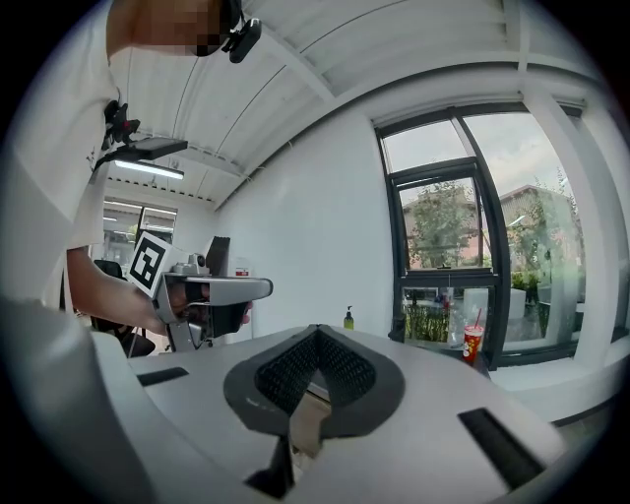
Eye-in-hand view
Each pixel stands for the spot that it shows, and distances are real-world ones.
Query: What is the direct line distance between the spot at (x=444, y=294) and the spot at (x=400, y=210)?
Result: 0.944m.
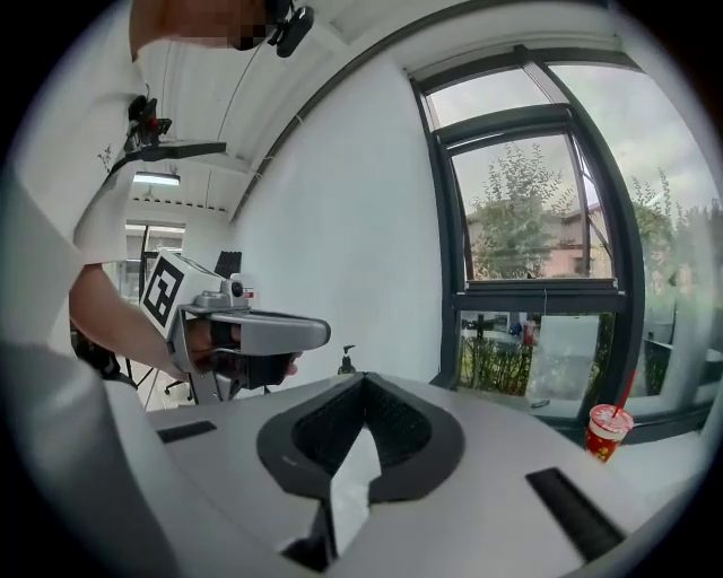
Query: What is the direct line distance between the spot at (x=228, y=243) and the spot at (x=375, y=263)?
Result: 3.568m.
